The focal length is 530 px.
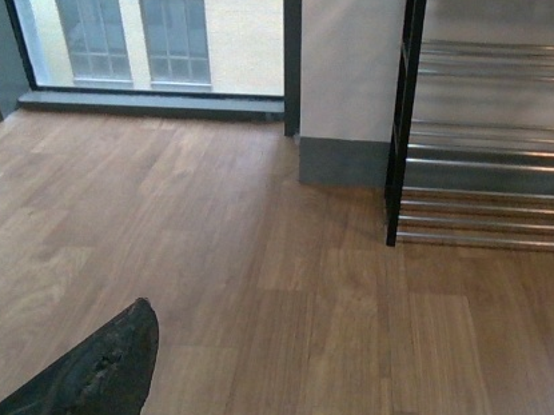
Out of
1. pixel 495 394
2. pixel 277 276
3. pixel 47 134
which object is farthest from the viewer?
pixel 47 134

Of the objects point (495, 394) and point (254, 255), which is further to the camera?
point (254, 255)

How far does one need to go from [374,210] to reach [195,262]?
37.8cm

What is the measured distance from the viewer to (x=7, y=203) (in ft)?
3.848

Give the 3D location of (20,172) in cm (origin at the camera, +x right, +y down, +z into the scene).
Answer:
(-59.0, -8.0, 127.8)

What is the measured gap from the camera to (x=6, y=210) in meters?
1.153

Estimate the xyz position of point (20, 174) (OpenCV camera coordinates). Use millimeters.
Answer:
(-590, -77, 1278)

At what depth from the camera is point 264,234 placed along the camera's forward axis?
3.440 feet

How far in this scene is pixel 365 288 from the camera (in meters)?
0.903

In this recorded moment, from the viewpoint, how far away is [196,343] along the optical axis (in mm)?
824

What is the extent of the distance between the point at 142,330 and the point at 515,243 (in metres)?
0.965

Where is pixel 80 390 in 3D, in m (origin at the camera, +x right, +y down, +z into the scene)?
(-0.027, 0.025, 0.076)

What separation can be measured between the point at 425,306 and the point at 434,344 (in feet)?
0.278

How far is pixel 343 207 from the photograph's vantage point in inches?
43.82

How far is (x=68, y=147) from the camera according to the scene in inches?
54.33

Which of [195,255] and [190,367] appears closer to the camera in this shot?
[190,367]

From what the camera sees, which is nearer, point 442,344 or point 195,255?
point 442,344

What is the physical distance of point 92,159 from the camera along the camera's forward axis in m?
1.320

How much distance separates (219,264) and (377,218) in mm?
331

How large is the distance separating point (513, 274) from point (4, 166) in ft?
3.778

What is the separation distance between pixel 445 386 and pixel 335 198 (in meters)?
0.510

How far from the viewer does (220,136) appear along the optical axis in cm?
141.7

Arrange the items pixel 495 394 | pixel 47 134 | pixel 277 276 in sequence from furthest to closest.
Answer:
pixel 47 134 > pixel 277 276 > pixel 495 394
